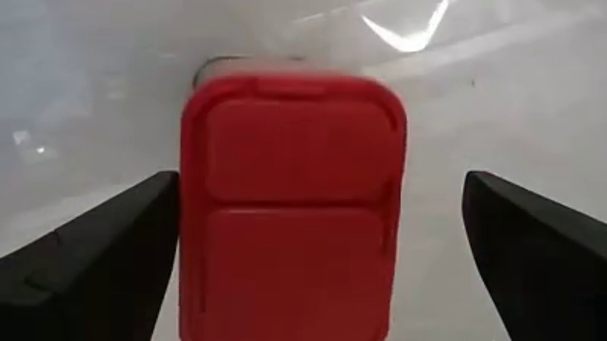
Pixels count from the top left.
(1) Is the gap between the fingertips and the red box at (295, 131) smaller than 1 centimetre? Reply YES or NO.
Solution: NO
